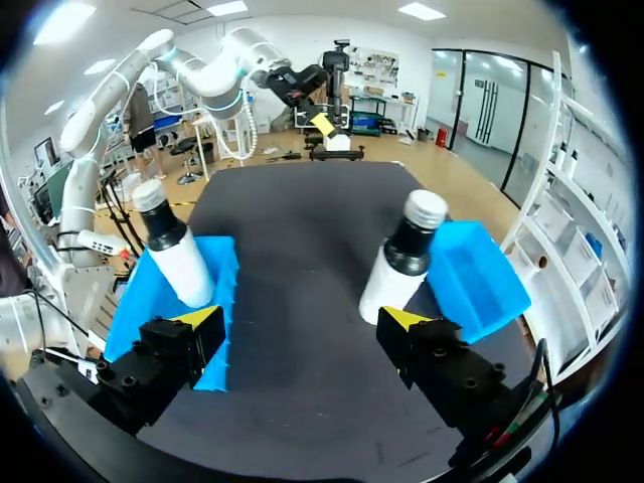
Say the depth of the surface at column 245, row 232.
The z-distance from the camera to the surface at column 245, row 232 is 429 millimetres.
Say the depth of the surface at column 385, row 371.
The z-distance from the camera to the surface at column 385, row 371 is 229 millimetres.
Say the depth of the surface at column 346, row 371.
The z-distance from the camera to the surface at column 346, row 371 is 233 millimetres.
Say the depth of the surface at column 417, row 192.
The z-distance from the camera to the surface at column 417, row 192 is 185 millimetres.
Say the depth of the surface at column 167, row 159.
The z-distance from the camera to the surface at column 167, row 159 is 2798 millimetres.
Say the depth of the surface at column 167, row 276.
The z-distance from the camera to the surface at column 167, row 276 is 230 millimetres.
